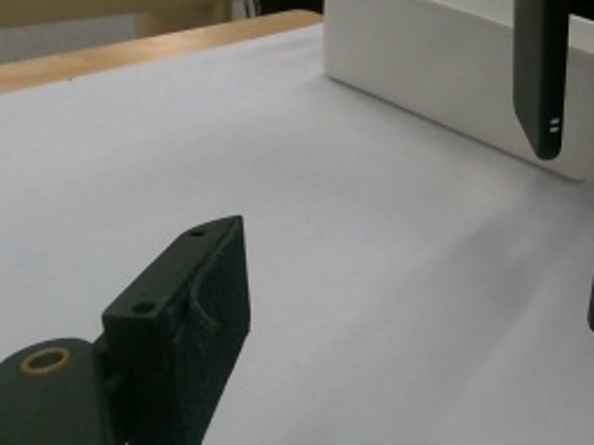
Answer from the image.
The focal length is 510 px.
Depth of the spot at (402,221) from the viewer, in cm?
30.8

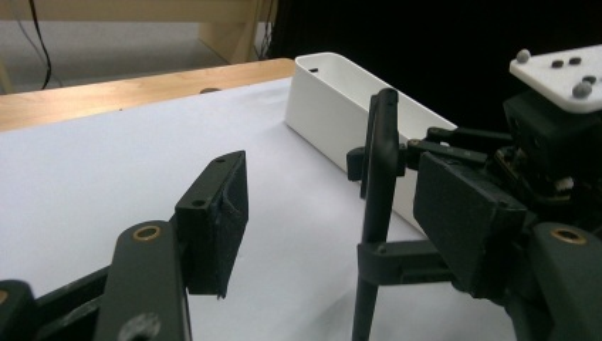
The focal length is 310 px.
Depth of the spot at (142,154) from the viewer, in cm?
33.5

